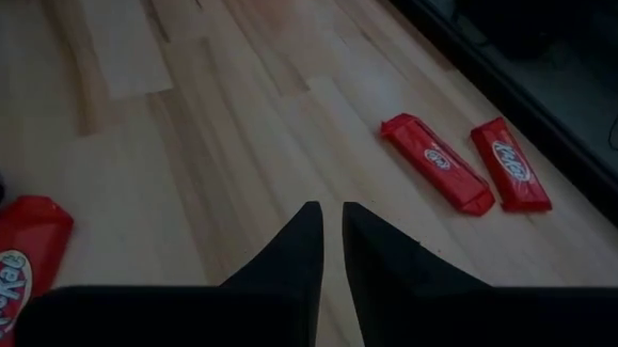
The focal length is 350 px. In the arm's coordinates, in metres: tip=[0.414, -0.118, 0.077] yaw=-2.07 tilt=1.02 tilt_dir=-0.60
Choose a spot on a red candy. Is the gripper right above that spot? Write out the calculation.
Red candy: at (13, 272)
Going straight down, the gripper lands at: (294, 296)
Error right in the image ≈ -0.126 m
Error up in the image ≈ -0.001 m
Image right, in the arm's axes = (cos(yaw), sin(yaw)) = (cos(-2.07), sin(-2.07)) = (-0.479, -0.878)
Image up, in the arm's axes = (-sin(yaw), cos(yaw)) = (0.878, -0.479)
Move = error right × image right + error up × image up = -0.126 × (-0.479, -0.878) + (-0.001) × (0.878, -0.479) = (0.059, 0.111) m
New position = tip + move = (0.414, -0.118) + (0.059, 0.111) = (0.473, -0.007) m
Length of the move = √(0.059² + 0.111²) = 0.126 m
Lined up (within 0.02 m)? 0.126 ≥ 0.02, so no
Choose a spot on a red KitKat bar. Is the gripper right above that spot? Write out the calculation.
Red KitKat bar: at (523, 193)
Going straight down, the gripper lands at: (294, 296)
Error right in the image ≈ 0.158 m
Error up in the image ≈ 0.075 m
Image right, in the arm's axes = (cos(yaw), sin(yaw)) = (cos(-2.07), sin(-2.07)) = (-0.479, -0.878)
Image up, in the arm's axes = (-sin(yaw), cos(yaw)) = (0.878, -0.479)
Move = error right × image right + error up × image up = 0.158 × (-0.479, -0.878) + 0.075 × (0.878, -0.479) = (-0.010, -0.175) m
New position = tip + move = (0.414, -0.118) + (-0.010, -0.175) = (0.404, -0.293) m
Length of the move = √((-0.010)² + (-0.175)²) = 0.175 m
Lined up (within 0.02 m)? 0.175 ≥ 0.02, so no
